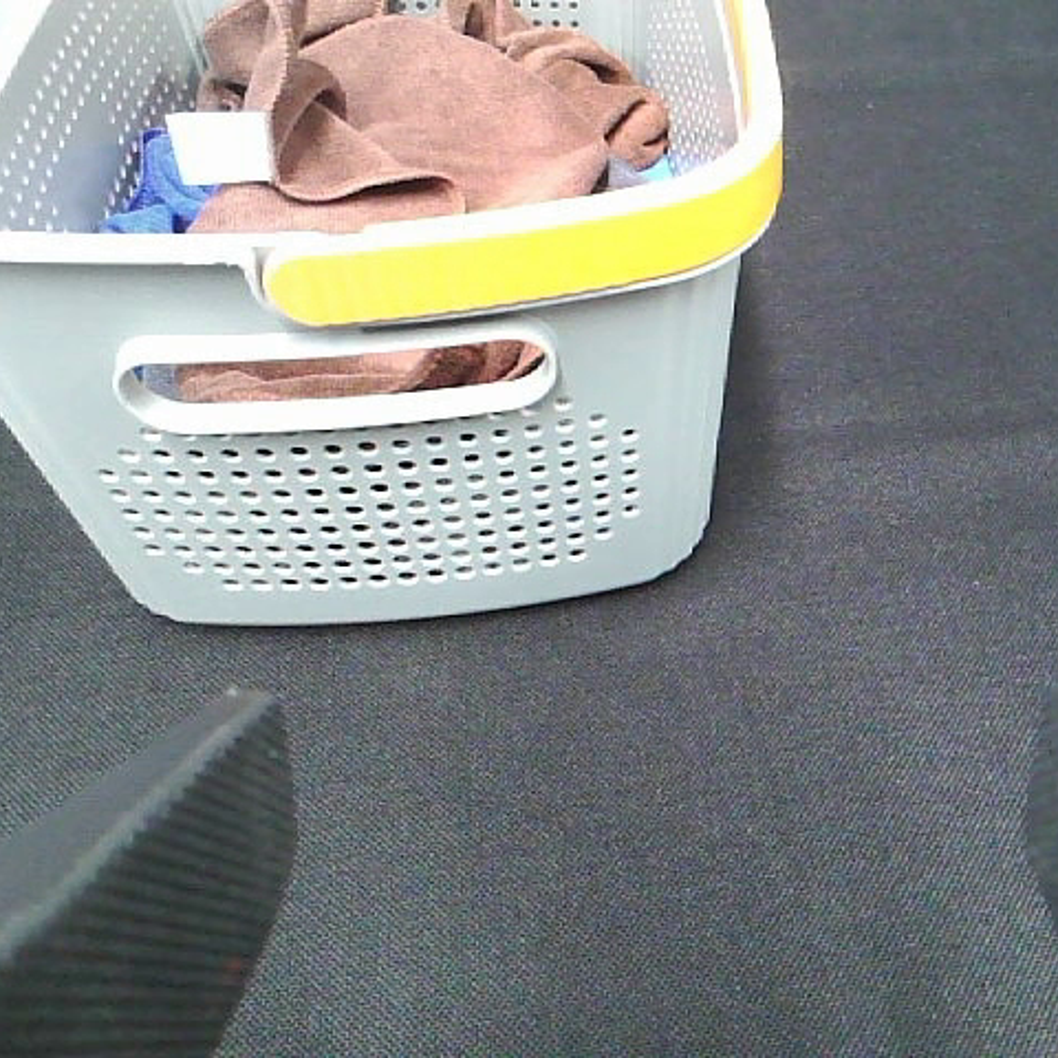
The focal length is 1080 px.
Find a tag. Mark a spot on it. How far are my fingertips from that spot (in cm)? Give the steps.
Where the fingertips would meet: at (658, 766), depth ≈ 12.1 cm
Tag: at (219, 144), depth ≈ 42.1 cm
Forward = object depth - fingertip depth = 42.1 - 12.1 = 30.0 cm
Right of the fingertips ≈ -16.9 cm
Down from the fingertips ≈ -16.1 cm
Total distance = √(forward² + right² + down²) = √(30.0² + (-16.9)² + (-16.1)²) = 38.0 cm
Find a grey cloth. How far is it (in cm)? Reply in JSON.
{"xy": [1048, 424], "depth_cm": 48.7}
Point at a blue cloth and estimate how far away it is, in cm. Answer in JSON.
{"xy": [166, 203], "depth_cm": 46.6}
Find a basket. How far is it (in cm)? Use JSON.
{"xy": [558, 483], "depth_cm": 36.0}
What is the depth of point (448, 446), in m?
0.336
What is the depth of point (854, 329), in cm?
52.9
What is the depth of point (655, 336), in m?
0.317
